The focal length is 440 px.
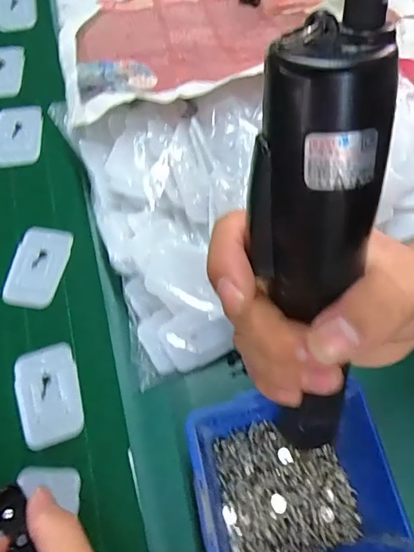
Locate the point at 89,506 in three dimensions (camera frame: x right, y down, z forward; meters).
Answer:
(-0.082, 0.165, 0.334)

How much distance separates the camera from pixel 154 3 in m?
0.519

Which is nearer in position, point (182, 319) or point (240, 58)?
point (182, 319)

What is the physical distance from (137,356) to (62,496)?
105 mm

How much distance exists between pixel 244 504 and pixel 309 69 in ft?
0.922

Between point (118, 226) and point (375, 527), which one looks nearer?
point (375, 527)

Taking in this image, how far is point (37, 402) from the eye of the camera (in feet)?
1.159

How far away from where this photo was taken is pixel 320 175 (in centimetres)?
12.1

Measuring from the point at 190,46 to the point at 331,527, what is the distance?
458 mm

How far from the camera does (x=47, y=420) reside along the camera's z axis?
34.8cm

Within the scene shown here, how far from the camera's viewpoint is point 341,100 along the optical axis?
10.9 centimetres

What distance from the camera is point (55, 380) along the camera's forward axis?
0.360 meters

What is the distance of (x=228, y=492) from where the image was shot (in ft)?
0.999

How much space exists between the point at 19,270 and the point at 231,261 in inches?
11.89

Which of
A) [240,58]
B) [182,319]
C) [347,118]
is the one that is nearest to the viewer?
[347,118]

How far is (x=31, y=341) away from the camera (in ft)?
1.258

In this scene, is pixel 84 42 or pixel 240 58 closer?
pixel 240 58

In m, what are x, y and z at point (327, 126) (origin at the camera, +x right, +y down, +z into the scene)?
(0.032, -0.040, 0.113)

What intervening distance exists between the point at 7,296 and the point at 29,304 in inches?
0.80

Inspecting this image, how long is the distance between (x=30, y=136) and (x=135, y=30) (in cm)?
17.5

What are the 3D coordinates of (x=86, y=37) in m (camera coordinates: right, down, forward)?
(-0.132, -0.268, 0.496)

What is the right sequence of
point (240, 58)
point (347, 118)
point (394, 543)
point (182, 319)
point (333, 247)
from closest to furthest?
point (347, 118)
point (333, 247)
point (394, 543)
point (182, 319)
point (240, 58)

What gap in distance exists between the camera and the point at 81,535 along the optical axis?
233 mm
